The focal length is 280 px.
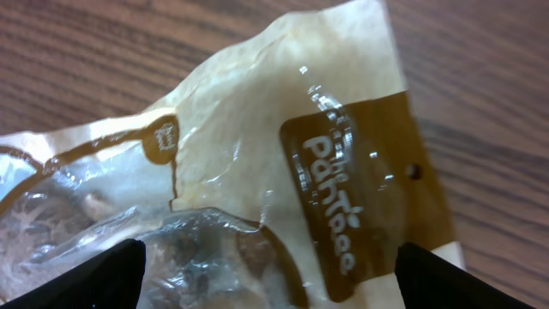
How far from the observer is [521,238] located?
4.82 inches

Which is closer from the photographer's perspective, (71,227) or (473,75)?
(473,75)

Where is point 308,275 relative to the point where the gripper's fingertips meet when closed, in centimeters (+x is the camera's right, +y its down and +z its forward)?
(1.7, 2.3, 3.6)

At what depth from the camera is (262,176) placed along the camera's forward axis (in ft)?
0.42

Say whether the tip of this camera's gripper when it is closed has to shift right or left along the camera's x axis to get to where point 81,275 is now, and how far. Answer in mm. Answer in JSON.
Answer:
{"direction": "left", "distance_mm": 46}

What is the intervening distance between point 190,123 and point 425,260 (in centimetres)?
10.7

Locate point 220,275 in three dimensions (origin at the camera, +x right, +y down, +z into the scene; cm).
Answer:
(-2.5, 5.9, 13.3)

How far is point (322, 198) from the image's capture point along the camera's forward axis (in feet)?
0.42

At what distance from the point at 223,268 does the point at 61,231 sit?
0.09 meters

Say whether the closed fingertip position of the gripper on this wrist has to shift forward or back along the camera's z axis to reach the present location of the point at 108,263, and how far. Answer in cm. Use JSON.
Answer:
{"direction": "back", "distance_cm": 1.9}

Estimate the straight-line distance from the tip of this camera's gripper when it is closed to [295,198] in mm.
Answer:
38

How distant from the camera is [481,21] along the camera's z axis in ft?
0.38

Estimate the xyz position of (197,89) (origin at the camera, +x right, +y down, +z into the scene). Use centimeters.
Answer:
(-3.5, -3.0, 13.0)

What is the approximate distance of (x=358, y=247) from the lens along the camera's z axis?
12.8 centimetres

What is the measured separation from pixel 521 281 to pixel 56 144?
231mm

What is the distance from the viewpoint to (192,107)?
13.1cm

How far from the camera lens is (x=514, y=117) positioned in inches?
4.68

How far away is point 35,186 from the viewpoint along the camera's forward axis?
0.464 ft

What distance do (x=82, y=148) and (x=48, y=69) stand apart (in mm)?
42

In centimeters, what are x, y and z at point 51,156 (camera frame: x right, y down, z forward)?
(-11.2, 0.2, 14.0)

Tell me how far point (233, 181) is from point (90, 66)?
0.297 ft

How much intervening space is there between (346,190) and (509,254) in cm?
7.8

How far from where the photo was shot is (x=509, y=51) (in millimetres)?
117

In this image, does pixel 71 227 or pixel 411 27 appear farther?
pixel 71 227
